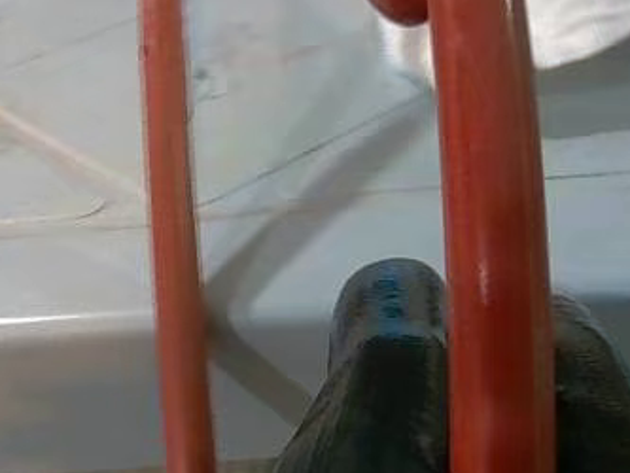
From where the camera is, is point (x=273, y=299) the more distant one compared to point (x=396, y=169)?
Answer: no
What is the depth value of point (x=67, y=31)? Use m. Digits only.
Answer: 0.224
i need the depth for point (x=455, y=358)
Use m. Digits only.
Answer: 0.058
Is point (x=589, y=343) at a shallower depth than point (x=587, y=250)?
Answer: yes
How far is point (x=570, y=411) from me, looking through this camera? Use m. Digits only.
Answer: 0.061
